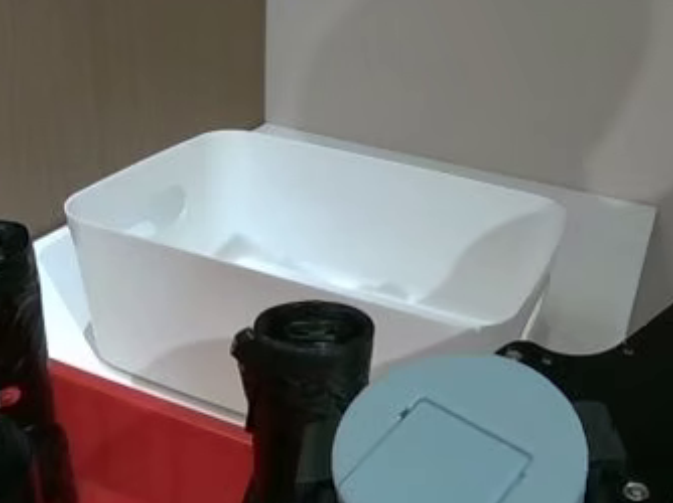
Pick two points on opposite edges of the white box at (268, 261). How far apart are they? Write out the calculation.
Real span ≈ 31.3 cm
Opposite edges: (90, 308), (531, 194)
Apparent span = √((531 − 90)² + (308 − 194)²) = 455 px
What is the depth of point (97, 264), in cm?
48.5
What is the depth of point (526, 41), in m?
0.859
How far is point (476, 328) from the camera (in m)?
0.407
